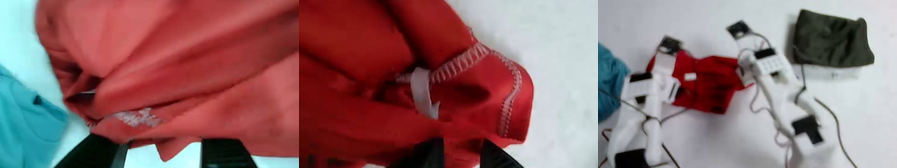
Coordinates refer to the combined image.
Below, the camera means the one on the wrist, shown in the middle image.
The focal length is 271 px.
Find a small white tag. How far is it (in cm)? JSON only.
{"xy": [420, 92], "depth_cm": 12.7}
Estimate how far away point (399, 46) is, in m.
0.124
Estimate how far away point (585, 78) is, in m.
0.157
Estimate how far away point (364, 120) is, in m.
0.121
